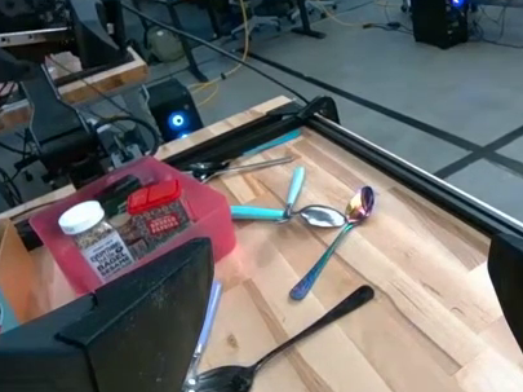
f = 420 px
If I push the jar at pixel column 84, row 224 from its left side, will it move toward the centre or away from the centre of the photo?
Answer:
Toward the centre
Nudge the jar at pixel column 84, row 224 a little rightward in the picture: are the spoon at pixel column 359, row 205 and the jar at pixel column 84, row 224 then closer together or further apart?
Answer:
Closer together
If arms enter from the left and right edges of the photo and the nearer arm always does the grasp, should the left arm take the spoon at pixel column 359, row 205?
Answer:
No
